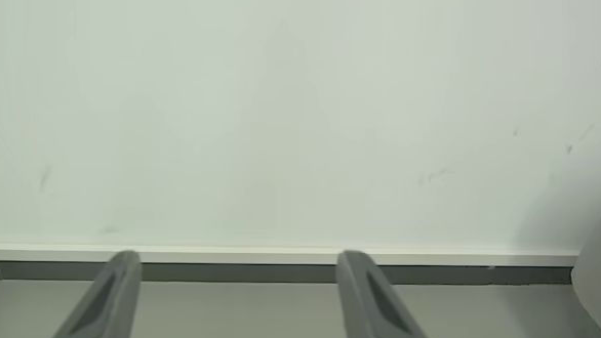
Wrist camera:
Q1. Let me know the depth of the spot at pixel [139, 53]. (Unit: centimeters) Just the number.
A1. 63.7

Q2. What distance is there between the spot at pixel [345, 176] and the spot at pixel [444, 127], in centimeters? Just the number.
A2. 15.2

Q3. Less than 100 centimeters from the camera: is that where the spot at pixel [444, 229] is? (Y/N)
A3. Y

